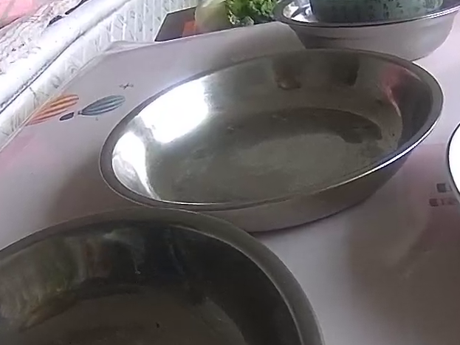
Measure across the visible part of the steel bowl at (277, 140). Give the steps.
Physical size ~ 18.0 cm
Opposite edges: (108, 182), (441, 101)
Size in pixels = sqrt((441 - 108)**2 + (182 - 101)**2) = 343 px
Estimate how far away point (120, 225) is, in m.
0.201
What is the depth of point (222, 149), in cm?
34.3
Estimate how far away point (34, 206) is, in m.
0.347
